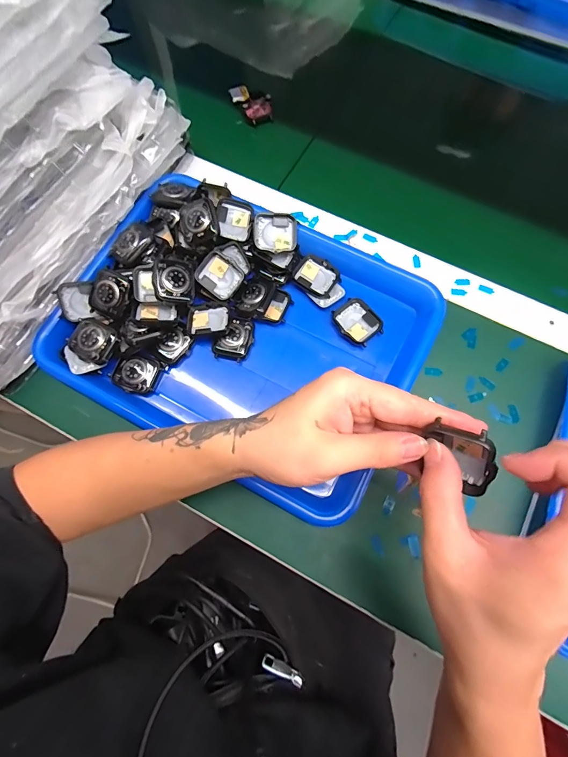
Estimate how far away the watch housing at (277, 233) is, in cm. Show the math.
Edges: (252, 233), (297, 233)
Physical size ≈ 4.6 cm
Size in the image = 297 − 252 = 45 px
Focal length ≈ 350 px
Depth = focal length × physical size ÷ size in the image = 350 × 4.6 ÷ 45 = 35.8 cm
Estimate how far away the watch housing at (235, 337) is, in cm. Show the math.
Edges: (236, 318), (236, 361)
Physical size ≈ 4.2 cm
Size in the image = 361 − 318 = 43 px
Depth = focal length × physical size ÷ size in the image = 350 × 4.2 ÷ 43 = 34.2 cm
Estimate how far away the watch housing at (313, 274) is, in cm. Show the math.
Edges: (297, 263), (333, 287)
Physical size ≈ 4.4 cm
Size in the image = √((333 − 297)² + (287 − 263)²) = 43 px
Depth = focal length × physical size ÷ size in the image = 350 × 4.4 ÷ 43 = 35.8 cm
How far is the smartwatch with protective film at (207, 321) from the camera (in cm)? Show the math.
Edges: (187, 321), (228, 321)
Physical size ≈ 4.1 cm
Size in the image = 228 − 187 = 41 px
Depth = focal length × physical size ÷ size in the image = 350 × 4.1 ÷ 41 = 35.0 cm
